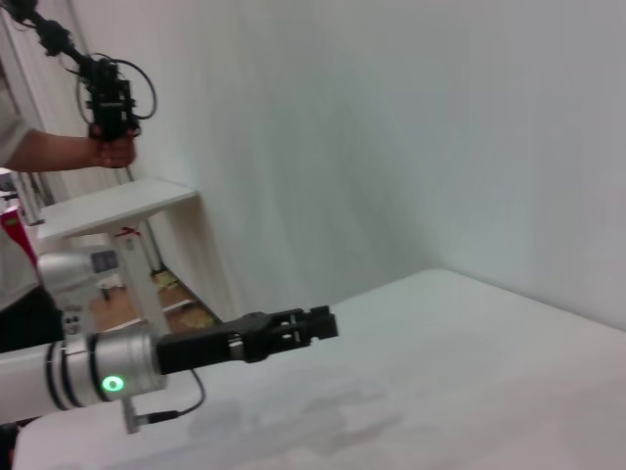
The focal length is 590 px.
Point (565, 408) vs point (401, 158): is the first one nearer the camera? Yes
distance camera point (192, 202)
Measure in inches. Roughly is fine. Roughly 87 inches
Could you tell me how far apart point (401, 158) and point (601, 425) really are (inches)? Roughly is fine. Roughly 19 inches
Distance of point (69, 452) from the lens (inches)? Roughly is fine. Roughly 24 inches
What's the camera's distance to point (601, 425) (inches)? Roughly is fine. Roughly 19 inches
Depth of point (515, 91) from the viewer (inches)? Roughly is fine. Roughly 25 inches
